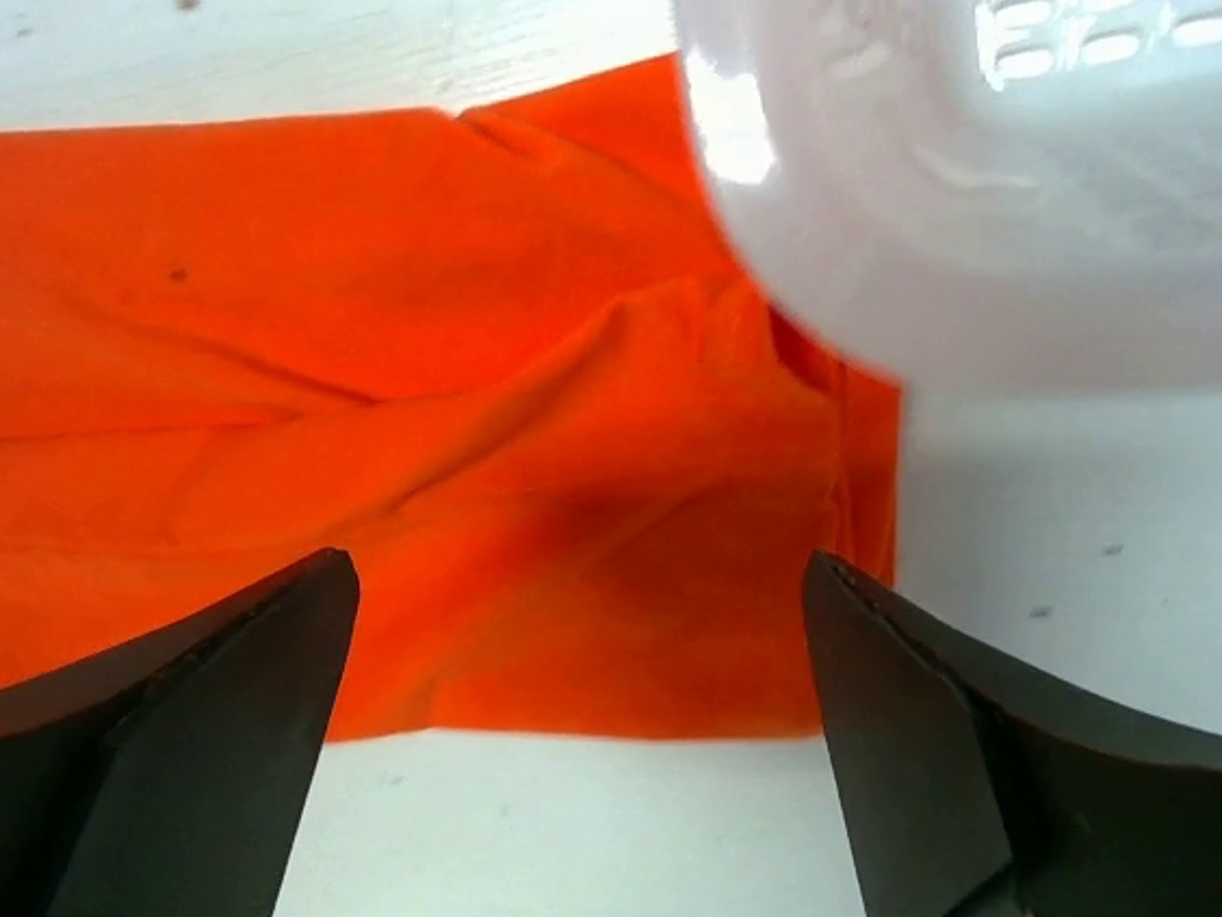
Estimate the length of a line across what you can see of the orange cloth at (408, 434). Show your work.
Actual span ≈ 17.7 cm
Edge pixels: (408, 113), (408, 727)
Span in pixels = 727 − 113 = 614 px
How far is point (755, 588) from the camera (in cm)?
21.9
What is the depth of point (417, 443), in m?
0.23
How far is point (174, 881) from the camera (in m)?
0.09
